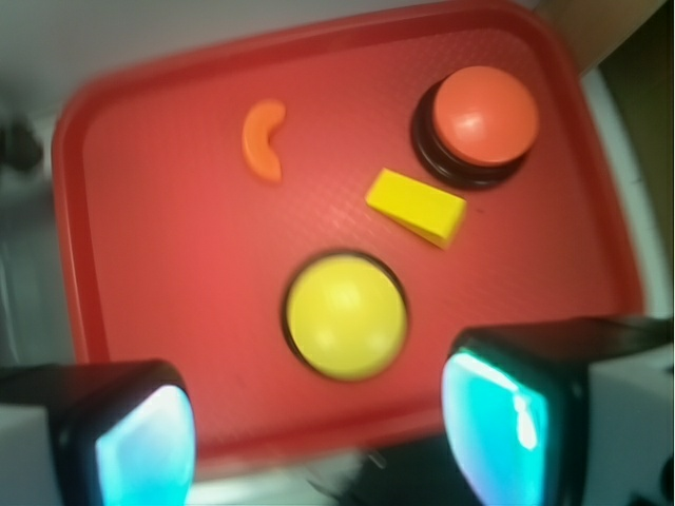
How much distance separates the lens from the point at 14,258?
0.268 metres

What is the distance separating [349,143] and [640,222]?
0.806ft

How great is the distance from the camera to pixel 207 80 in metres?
0.272

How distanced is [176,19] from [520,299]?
32.9 centimetres

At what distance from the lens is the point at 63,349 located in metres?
0.259

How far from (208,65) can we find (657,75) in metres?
0.345

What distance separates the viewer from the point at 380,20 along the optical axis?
0.861 feet

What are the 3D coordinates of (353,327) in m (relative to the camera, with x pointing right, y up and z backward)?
(0.020, -0.043, -0.214)

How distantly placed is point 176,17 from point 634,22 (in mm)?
319

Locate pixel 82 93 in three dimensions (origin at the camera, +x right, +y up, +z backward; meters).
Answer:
(-0.193, 0.134, -0.266)

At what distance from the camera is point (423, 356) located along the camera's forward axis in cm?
24.5

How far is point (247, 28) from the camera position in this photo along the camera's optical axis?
269 millimetres

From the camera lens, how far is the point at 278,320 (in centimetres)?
25.0

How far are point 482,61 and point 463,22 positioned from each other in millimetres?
36

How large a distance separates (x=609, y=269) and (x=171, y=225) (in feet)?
1.092

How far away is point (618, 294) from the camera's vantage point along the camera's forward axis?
24.5cm

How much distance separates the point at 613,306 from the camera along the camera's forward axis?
24.6 cm

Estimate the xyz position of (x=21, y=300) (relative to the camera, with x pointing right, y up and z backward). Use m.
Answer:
(-0.243, -0.035, -0.264)
